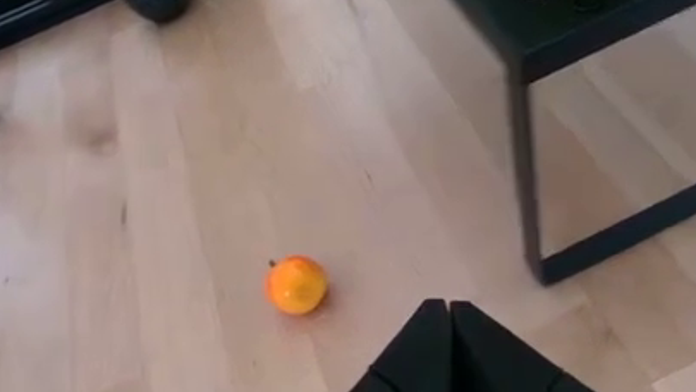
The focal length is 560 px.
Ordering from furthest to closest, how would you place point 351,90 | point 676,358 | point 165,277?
point 351,90, point 165,277, point 676,358

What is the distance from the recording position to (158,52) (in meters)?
0.506

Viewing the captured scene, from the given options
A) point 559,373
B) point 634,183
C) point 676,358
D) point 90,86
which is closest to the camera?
point 559,373

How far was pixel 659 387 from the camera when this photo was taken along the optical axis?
0.234m

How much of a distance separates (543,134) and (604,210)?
0.064 metres

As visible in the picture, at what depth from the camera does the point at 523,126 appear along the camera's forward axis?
192 mm

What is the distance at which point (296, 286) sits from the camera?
0.967ft

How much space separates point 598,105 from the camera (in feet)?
1.099

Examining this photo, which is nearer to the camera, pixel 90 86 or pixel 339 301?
pixel 339 301

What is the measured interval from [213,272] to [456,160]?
164 millimetres

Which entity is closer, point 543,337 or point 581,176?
point 543,337

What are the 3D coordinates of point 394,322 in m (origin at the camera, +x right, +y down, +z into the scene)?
(0.025, 0.067, 0.293)

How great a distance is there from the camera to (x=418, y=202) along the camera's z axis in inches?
13.11

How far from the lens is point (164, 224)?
0.384 meters

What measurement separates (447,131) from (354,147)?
2.45 inches

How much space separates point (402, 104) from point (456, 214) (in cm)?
10.1

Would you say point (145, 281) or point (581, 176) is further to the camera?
point (145, 281)

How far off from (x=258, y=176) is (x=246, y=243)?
0.052 metres

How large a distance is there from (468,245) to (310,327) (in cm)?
9.9

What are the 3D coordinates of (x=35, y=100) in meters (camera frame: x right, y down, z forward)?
(-0.271, -0.082, 0.518)

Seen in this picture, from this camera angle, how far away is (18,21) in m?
0.576

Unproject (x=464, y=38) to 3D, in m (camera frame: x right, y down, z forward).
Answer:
(0.085, -0.113, 0.405)

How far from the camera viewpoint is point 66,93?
510mm
